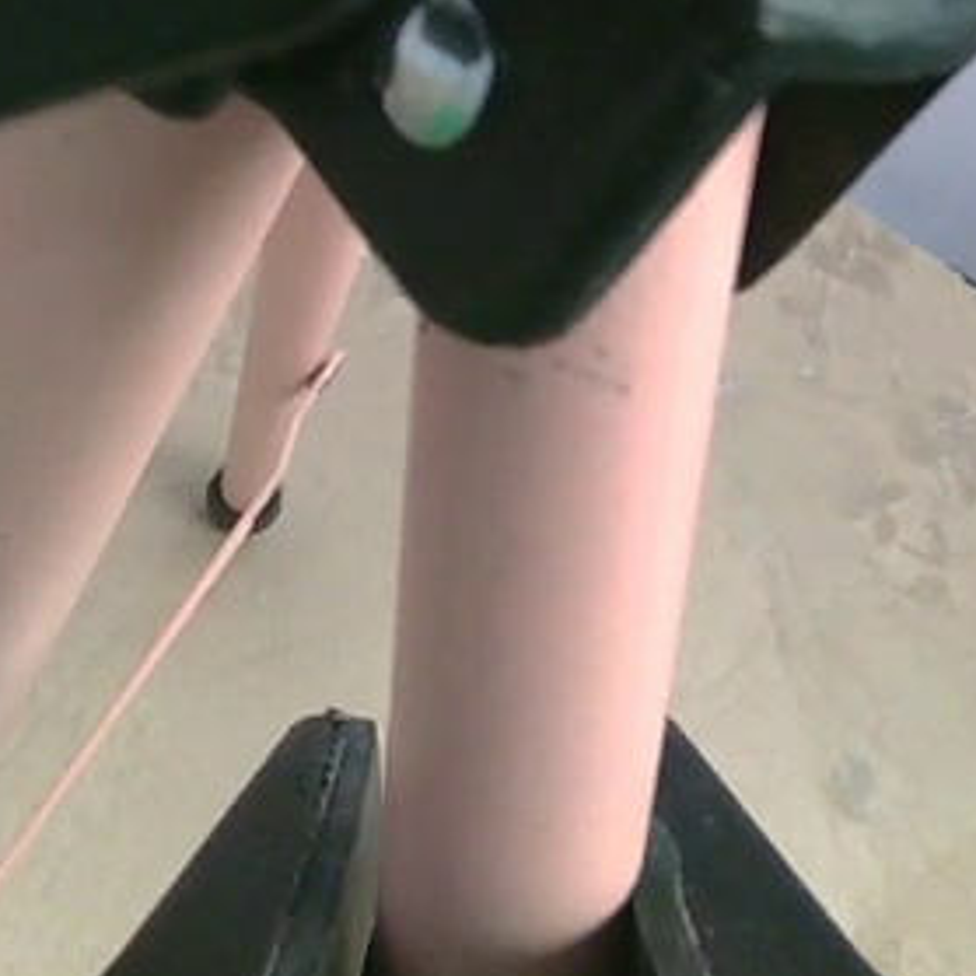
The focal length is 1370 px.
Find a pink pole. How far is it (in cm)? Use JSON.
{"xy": [557, 456], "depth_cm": 6.1}
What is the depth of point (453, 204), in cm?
5.7
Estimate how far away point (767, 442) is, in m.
0.504
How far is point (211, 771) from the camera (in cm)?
31.8
